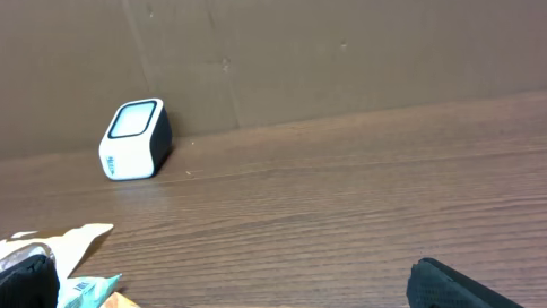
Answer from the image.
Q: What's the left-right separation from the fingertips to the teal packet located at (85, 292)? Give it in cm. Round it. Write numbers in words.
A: Fourteen centimetres to the left.
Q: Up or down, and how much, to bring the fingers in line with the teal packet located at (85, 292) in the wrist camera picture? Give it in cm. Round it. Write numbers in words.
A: Twenty centimetres down.
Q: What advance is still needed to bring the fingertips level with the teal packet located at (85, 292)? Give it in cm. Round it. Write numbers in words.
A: Eighteen centimetres.
